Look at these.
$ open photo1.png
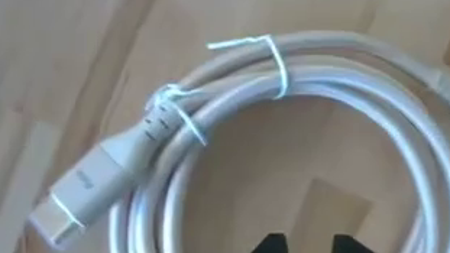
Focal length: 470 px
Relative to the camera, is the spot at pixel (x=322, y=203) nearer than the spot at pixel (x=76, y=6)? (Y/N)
N
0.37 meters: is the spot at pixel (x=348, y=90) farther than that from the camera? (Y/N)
N
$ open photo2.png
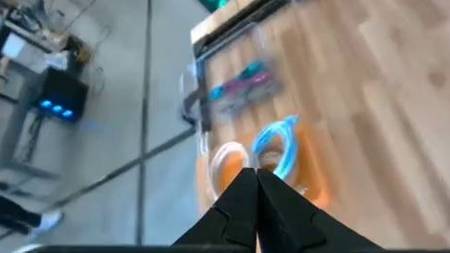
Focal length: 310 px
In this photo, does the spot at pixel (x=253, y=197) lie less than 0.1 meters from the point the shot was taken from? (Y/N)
Y
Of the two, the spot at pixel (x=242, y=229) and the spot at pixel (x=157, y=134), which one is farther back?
the spot at pixel (x=157, y=134)
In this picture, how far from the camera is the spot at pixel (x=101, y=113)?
3.454 meters
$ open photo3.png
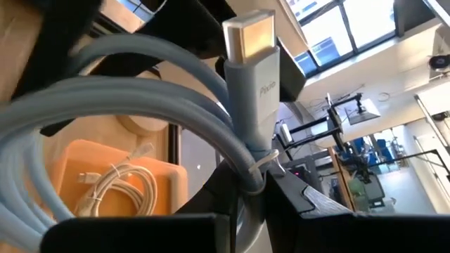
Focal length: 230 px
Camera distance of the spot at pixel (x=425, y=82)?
4.576 meters
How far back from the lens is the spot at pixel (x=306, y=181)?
2.806 meters
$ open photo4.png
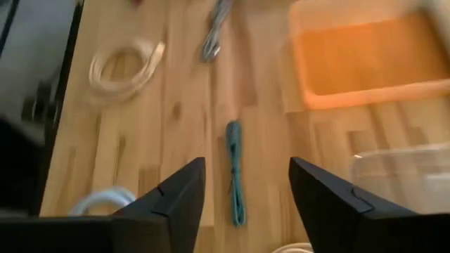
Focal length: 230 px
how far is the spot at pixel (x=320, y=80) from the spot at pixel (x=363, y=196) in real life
0.374 meters
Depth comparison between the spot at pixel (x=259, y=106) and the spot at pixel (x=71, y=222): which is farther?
the spot at pixel (x=259, y=106)
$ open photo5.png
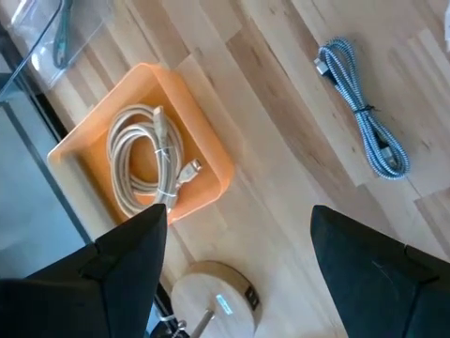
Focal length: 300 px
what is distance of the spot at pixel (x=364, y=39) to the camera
0.318 meters
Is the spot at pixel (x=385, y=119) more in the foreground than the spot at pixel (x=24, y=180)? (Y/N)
Y
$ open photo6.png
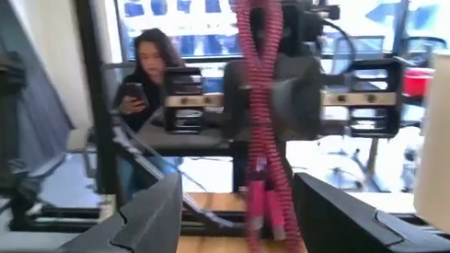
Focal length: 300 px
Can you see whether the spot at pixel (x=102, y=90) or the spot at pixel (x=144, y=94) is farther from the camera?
the spot at pixel (x=144, y=94)
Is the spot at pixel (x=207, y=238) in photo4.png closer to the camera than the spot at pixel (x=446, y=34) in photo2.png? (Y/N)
Y
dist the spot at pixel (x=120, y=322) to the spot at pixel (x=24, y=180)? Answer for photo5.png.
2.453 meters
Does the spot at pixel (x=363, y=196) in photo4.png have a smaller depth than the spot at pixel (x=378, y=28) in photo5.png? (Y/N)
Y
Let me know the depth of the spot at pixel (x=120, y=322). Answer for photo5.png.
0.065 meters
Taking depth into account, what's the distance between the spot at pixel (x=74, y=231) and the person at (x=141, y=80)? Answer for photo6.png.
1.041 meters
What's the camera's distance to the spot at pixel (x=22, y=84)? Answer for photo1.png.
0.161 meters
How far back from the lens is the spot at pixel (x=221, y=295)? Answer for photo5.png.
0.437 meters
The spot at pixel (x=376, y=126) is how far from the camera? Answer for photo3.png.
4.870 meters
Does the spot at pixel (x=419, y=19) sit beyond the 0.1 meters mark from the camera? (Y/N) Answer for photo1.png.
Y
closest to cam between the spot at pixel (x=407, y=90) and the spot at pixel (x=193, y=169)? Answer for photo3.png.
the spot at pixel (x=193, y=169)
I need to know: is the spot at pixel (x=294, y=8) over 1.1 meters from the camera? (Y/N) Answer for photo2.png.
N
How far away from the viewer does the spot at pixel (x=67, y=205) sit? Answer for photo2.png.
3.056 meters
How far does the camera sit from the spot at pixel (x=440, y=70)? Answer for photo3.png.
4.372 meters
